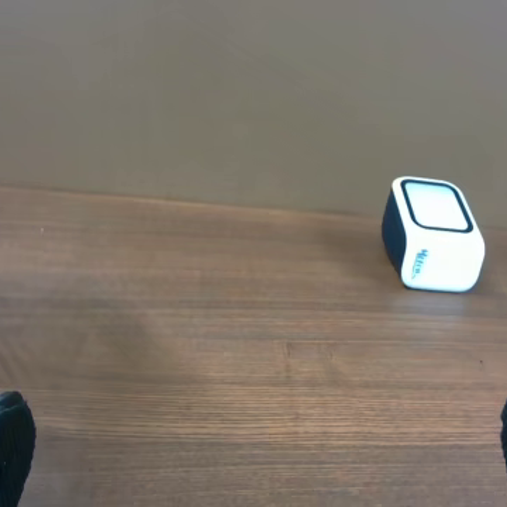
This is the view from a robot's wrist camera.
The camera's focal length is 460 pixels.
(1) How far is the fingertip position from the white-rimmed scanner @ column 430, row 230 (mm)?
Solution: 431 millimeters
